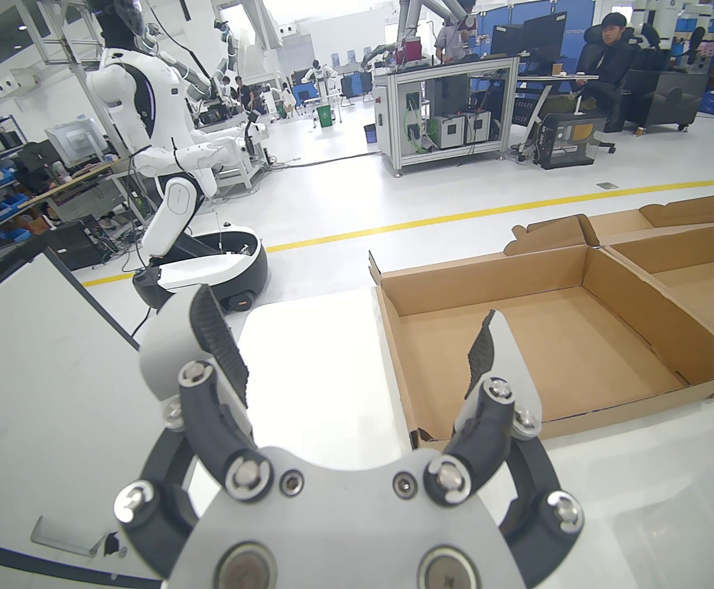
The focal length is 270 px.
Q1. At what distance from the camera does point (141, 148) appear?
A1. approx. 101 cm

Q2. At what distance from the camera does point (376, 167) appear?
A2. approx. 309 cm

Q3. At what distance from the camera does point (237, 56) appear?
A3. approx. 341 cm

Q4. At what distance from the camera does point (301, 419) appear?
A4. approx. 33 cm

Q5. At what distance from the camera does point (364, 140) appear?
A5. approx. 406 cm

Q6. At what distance from the camera does point (403, 119) appear?
A6. approx. 253 cm

